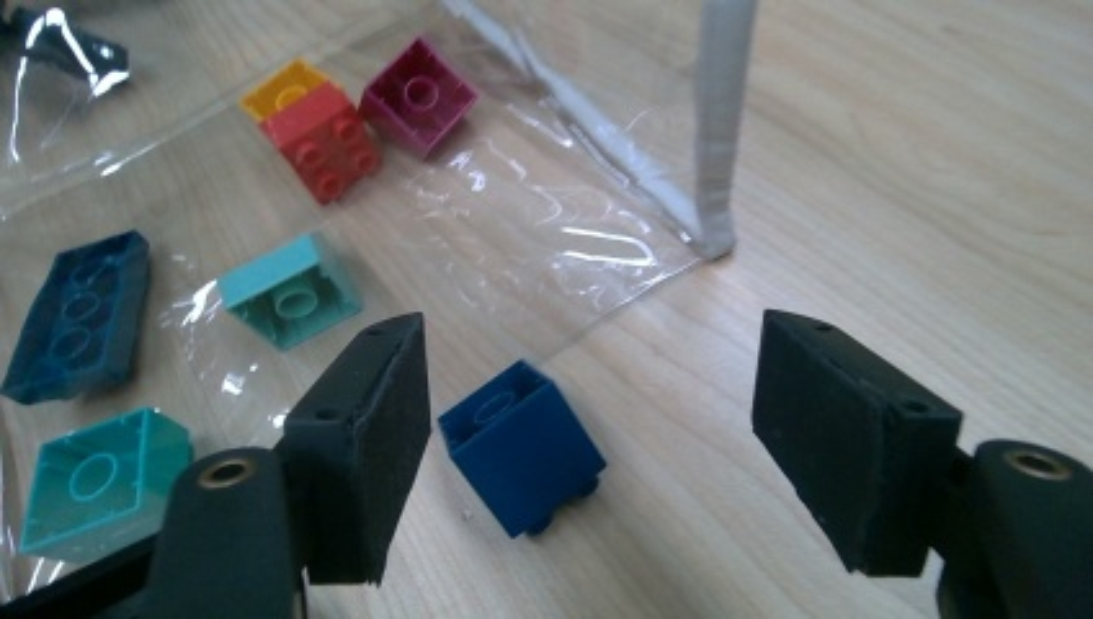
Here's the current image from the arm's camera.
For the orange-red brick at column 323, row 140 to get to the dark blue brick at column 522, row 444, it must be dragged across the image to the right.
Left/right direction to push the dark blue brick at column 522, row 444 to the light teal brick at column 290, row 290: left.
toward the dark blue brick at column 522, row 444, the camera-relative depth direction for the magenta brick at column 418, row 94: closer
